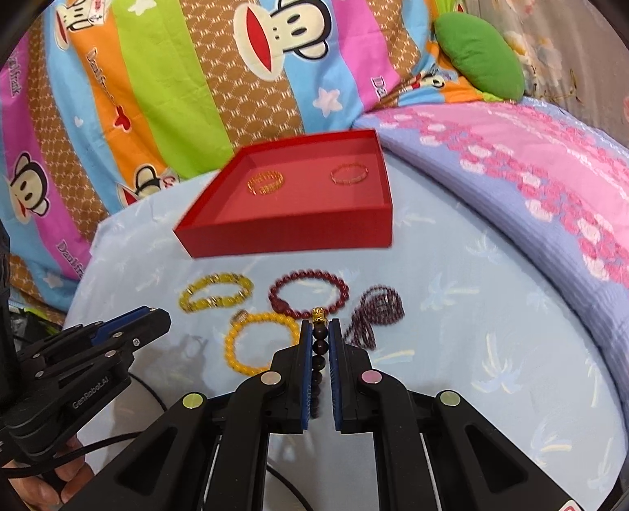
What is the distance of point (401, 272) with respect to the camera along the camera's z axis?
0.218 meters

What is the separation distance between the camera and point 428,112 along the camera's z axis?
1.417 ft

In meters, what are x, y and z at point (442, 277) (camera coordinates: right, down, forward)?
(0.114, 0.018, 0.204)

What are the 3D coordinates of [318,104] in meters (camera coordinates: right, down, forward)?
(0.006, -0.286, 0.419)

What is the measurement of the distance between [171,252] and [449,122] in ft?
1.716

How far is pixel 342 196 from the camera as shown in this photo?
1.058 ft

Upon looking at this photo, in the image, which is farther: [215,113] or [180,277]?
[215,113]

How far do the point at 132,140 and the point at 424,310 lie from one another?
23.06 inches

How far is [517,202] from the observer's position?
20.3cm

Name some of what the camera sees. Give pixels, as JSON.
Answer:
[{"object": "black bead bracelet", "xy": [319, 342]}, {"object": "purple bead strand", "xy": [376, 310]}]

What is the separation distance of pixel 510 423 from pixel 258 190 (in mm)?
418

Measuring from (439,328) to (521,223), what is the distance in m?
0.140

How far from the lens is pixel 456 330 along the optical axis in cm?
16.6

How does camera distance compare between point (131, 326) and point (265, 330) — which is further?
point (265, 330)

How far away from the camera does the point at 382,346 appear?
0.570 feet

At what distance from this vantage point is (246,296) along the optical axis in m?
0.234

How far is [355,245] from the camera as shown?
0.246 meters

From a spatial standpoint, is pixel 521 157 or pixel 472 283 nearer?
pixel 472 283
